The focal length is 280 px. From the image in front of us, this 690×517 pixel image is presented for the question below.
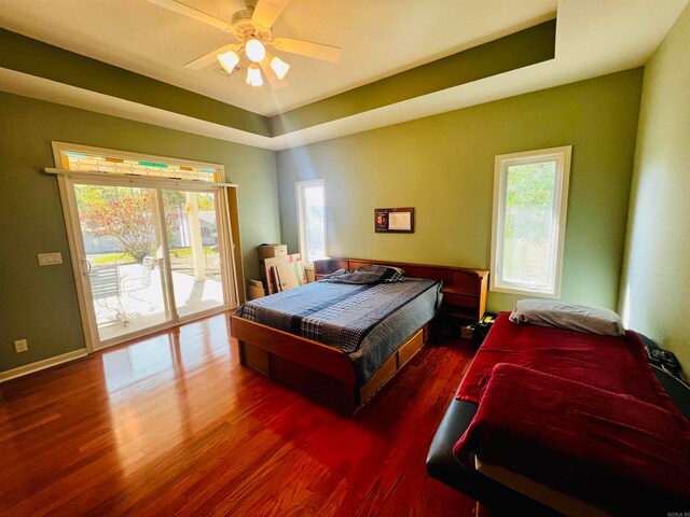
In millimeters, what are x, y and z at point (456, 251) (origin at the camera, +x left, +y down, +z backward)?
(-1364, -86, -3373)

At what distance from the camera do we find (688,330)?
1.45 metres

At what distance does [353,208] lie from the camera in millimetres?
4145

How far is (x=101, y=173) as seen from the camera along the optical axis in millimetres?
3002

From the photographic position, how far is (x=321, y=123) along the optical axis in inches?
138

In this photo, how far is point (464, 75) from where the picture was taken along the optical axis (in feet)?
8.27

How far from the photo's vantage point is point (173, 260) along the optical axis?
3691 mm

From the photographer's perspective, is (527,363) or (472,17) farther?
(472,17)

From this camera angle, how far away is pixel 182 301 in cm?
390

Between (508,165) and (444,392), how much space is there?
7.95ft

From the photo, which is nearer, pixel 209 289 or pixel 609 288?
pixel 609 288

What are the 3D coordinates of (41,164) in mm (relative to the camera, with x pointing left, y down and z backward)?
(2936, -913, -2670)

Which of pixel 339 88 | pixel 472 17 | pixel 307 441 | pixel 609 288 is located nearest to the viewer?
pixel 307 441

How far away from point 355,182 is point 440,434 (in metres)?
3.41

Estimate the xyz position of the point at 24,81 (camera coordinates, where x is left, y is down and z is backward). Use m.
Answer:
(2.65, -1.46, -2.28)

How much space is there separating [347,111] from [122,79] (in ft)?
7.39

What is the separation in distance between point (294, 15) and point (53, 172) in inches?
108

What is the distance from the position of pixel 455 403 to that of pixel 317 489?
0.85m

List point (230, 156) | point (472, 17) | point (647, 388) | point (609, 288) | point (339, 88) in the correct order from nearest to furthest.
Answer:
point (647, 388) → point (472, 17) → point (609, 288) → point (339, 88) → point (230, 156)

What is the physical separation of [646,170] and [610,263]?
2.83ft

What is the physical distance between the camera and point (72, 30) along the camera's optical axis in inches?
83.4

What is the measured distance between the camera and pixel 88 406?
84.3 inches

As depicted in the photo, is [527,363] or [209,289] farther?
[209,289]
